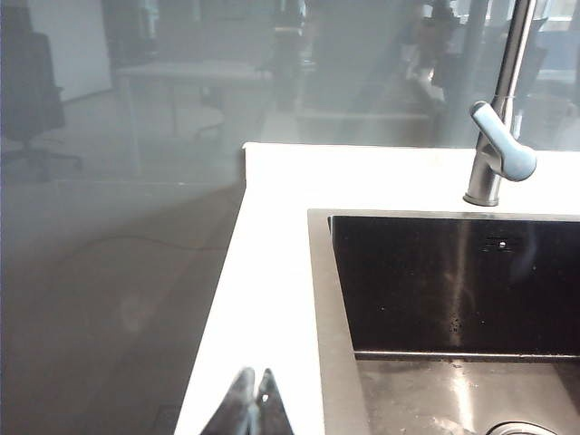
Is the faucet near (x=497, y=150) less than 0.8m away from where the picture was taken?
yes
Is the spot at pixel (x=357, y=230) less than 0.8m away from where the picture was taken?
yes
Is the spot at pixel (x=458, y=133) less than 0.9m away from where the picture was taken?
yes
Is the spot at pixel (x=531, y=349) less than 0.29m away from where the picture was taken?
no
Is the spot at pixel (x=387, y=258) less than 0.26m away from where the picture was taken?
no
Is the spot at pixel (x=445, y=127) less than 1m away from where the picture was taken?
yes
